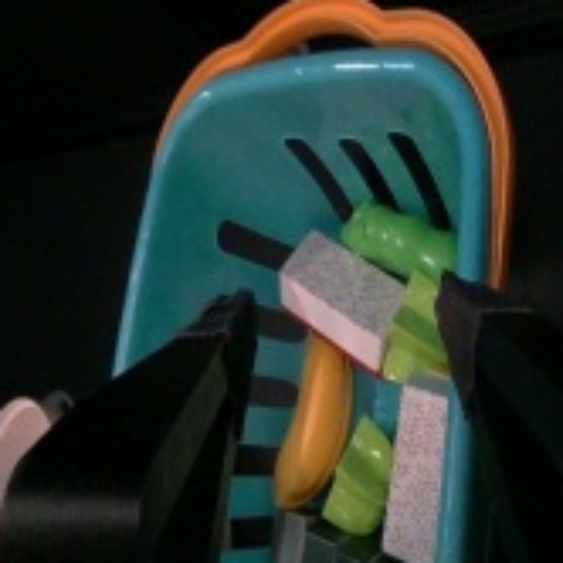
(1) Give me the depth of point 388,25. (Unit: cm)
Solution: The camera is 28.2 centimetres from point 388,25.
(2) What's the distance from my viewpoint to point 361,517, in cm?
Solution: Maybe 33.1 centimetres.
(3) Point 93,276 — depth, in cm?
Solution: 61.0 centimetres, roughly.
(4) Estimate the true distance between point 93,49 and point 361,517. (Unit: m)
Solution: It comes to 0.400 metres.
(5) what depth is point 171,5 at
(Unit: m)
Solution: It's about 0.439 metres away.
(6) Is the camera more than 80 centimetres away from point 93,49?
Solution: no
